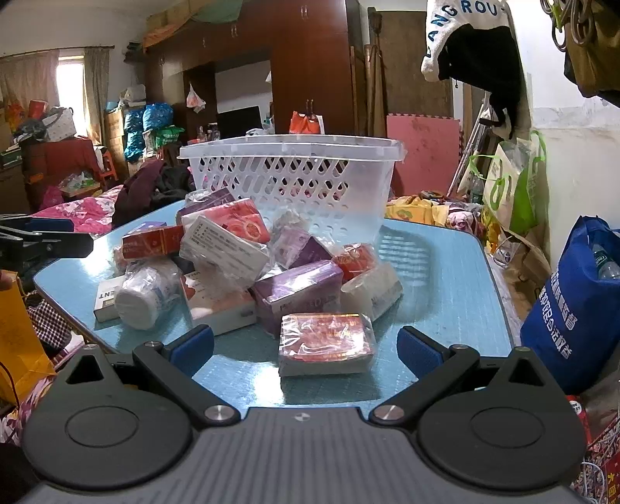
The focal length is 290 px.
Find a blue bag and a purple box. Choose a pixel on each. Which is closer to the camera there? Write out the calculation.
Blue bag: pixel (158, 114), depth ≈ 269.8 cm
Purple box: pixel (310, 287), depth ≈ 21.0 cm
Depths: 21.0 < 269.8
Closer to the camera: purple box
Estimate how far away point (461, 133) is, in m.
2.330
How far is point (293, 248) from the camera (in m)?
0.250
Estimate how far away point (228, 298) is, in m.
0.214
